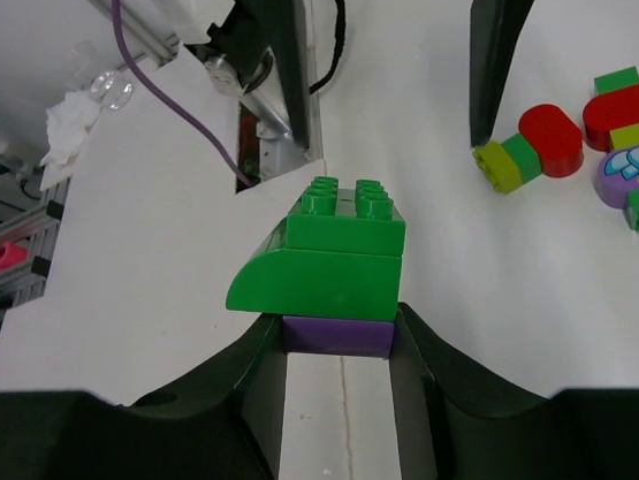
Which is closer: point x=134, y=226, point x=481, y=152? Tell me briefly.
That would be point x=481, y=152.

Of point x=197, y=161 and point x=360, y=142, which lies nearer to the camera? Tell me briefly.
Point x=360, y=142 is nearer.

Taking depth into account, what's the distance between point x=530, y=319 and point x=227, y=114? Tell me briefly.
Roughly 51.2 centimeters in a straight line.

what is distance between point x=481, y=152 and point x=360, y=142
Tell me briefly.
About 16.2 centimeters.

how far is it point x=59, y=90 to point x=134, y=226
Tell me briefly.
55.5 centimeters or so.

